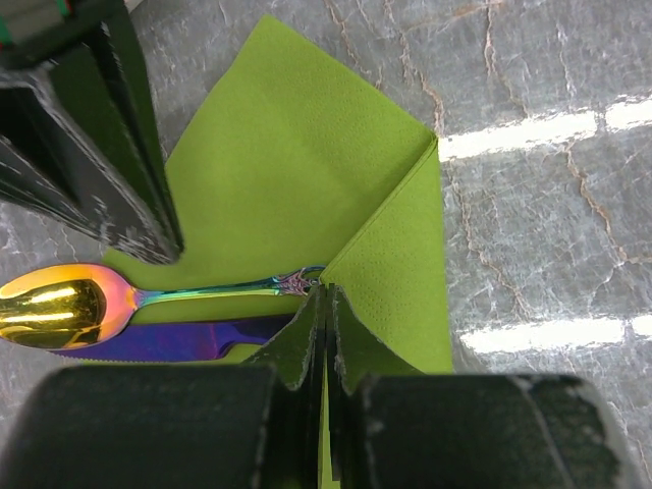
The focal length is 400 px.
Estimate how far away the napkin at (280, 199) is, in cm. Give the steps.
Actual size ≈ 14.7 cm
Opposite edges: (181, 137), (445, 304)
Size in pixels = √((445 − 181)² + (304 − 137)²) = 312 px
Depth = focal length × actual size ÷ size in pixels = 400 × 14.7 ÷ 312 = 18.8 cm
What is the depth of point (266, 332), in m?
0.189
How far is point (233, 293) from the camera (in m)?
0.193
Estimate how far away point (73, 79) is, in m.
0.093
